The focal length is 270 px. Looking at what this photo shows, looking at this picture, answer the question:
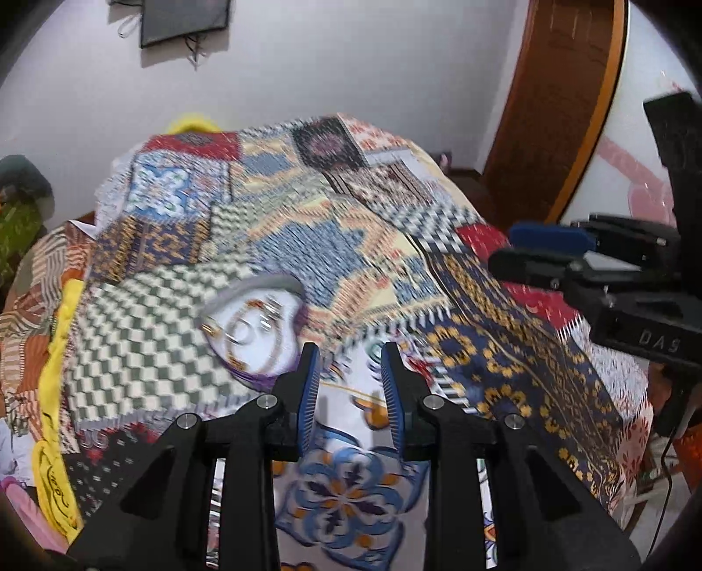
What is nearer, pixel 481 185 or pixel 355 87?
pixel 355 87

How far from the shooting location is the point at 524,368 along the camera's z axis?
0.595ft

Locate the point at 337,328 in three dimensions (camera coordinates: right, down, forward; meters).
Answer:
(-0.013, 0.040, 0.234)

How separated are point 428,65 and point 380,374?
175.1cm

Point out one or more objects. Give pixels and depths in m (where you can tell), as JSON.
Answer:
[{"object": "yellow cloth", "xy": [57, 395]}, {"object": "patchwork bedspread", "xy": [461, 307], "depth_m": 0.253}, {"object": "heart-shaped jewelry tray", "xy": [246, 346], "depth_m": 0.205}]

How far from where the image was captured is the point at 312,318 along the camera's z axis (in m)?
0.25

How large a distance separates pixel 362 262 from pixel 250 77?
4.064ft

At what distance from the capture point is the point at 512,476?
45mm

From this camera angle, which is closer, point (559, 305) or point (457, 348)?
point (457, 348)

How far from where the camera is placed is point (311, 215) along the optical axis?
1.141ft

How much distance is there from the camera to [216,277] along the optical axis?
26.8cm

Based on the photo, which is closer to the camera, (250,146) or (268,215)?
(268,215)

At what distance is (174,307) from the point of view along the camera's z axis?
0.24 metres

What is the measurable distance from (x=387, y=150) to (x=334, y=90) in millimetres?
882

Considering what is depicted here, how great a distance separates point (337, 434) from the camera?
6.18 inches

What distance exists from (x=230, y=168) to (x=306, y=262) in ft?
1.25

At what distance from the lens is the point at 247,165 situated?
53.2cm

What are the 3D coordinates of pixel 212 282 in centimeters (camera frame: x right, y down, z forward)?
(-15.0, 0.0, 26.3)
